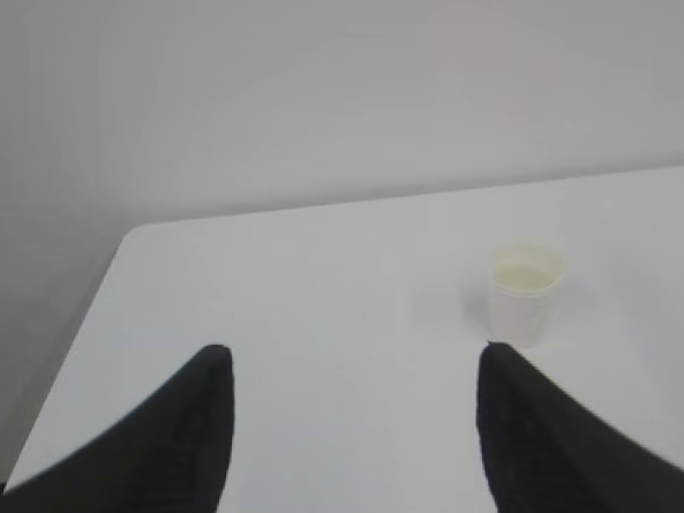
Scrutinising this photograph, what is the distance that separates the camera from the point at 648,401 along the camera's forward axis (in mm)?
488

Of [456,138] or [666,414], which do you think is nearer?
[666,414]

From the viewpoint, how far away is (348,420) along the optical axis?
504 millimetres

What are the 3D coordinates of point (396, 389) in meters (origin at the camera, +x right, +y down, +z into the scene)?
(0.050, 0.121, 0.524)

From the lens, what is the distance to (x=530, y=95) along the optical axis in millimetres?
697

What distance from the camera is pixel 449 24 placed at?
63.2 cm

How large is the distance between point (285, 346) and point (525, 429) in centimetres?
49.4

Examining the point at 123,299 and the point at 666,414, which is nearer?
the point at 666,414

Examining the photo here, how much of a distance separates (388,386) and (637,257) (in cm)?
31.8

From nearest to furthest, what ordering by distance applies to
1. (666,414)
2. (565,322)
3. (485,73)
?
(666,414), (565,322), (485,73)

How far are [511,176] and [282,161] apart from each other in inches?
12.40

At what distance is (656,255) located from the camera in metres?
0.622

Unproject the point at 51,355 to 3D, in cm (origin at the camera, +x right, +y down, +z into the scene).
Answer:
(-49.8, 16.9, 99.0)

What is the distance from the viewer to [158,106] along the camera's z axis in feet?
2.260

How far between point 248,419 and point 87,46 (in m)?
0.446

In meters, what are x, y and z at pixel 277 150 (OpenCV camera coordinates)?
(-0.085, -0.139, 0.740)

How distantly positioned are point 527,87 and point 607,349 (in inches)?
13.11

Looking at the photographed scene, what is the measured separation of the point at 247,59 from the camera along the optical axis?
65.3 centimetres

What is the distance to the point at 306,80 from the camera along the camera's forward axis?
674 millimetres

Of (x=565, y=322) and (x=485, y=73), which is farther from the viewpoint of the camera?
(x=485, y=73)

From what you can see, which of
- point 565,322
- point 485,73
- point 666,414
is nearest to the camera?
point 666,414

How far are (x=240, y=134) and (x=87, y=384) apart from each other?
1.123 feet

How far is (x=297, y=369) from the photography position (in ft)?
1.818
